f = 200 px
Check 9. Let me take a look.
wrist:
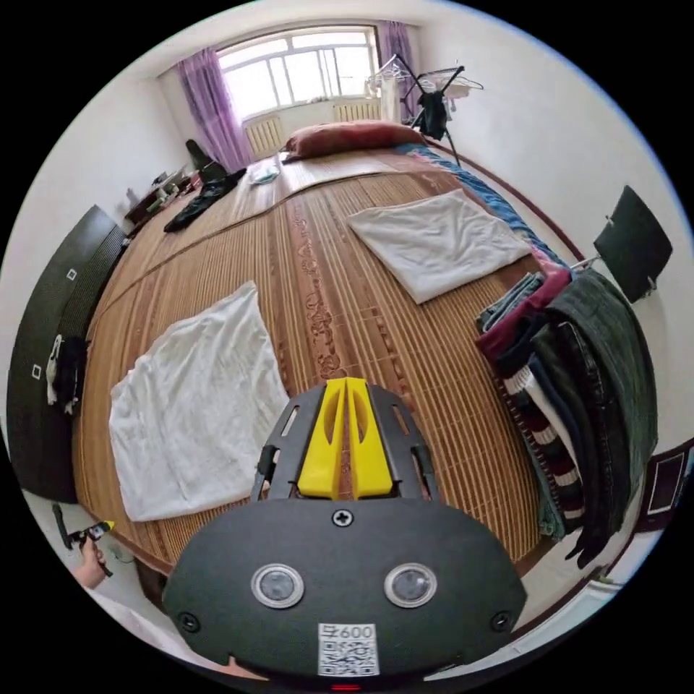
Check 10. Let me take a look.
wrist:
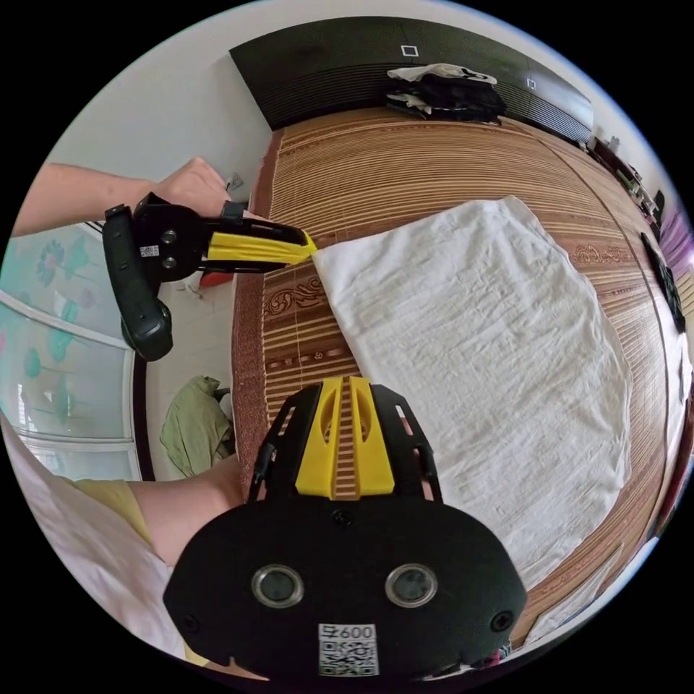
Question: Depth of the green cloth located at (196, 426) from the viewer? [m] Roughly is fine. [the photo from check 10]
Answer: About 0.51 m

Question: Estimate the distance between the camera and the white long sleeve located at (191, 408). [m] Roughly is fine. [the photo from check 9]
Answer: About 0.33 m

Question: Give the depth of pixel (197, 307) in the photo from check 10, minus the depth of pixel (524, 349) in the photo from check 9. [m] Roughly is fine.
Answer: 0.86 m

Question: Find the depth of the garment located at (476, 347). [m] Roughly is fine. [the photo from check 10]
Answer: About 0.21 m

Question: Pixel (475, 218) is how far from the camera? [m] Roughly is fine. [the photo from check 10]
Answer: About 0.23 m

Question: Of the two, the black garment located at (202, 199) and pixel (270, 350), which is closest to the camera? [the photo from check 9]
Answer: Pixel (270, 350)

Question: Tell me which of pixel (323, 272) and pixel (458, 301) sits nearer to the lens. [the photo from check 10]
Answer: Pixel (458, 301)

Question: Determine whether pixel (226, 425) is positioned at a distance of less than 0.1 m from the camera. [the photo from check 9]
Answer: Nope

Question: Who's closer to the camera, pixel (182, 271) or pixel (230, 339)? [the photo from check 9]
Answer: Pixel (230, 339)

